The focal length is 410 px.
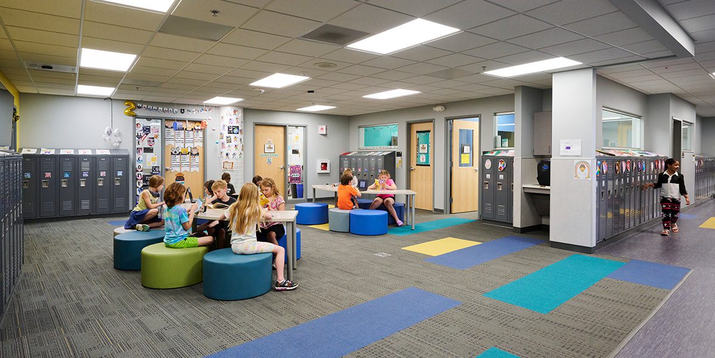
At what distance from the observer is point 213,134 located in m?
10.5

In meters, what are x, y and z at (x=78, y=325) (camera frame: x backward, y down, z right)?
(-3.33, 1.19, -2.27)

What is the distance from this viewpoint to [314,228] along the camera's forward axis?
774 centimetres

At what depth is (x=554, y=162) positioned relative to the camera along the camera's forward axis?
625 cm

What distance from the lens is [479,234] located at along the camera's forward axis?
7.29 meters

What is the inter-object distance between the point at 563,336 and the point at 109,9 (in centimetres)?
481

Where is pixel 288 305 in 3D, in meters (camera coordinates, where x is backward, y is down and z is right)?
(-3.76, 1.17, -0.64)

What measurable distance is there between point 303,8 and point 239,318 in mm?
2801

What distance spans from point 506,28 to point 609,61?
232cm

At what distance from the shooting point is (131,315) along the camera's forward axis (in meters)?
3.53

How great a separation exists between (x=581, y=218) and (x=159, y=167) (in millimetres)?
9017

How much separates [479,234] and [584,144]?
2281 millimetres

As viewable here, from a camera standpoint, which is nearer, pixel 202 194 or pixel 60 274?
pixel 60 274

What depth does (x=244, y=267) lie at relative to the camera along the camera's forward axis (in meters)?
3.88

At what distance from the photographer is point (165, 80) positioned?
7188 millimetres

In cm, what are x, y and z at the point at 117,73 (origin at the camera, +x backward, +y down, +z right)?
(-653, -170, -385)

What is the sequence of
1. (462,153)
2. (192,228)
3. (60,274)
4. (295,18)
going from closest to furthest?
(295,18) → (60,274) → (192,228) → (462,153)

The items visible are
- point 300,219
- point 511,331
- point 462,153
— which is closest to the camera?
point 511,331

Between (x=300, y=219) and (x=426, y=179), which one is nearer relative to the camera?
(x=300, y=219)

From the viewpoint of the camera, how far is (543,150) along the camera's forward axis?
24.5ft

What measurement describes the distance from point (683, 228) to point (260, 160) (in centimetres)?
975

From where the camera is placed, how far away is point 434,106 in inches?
392
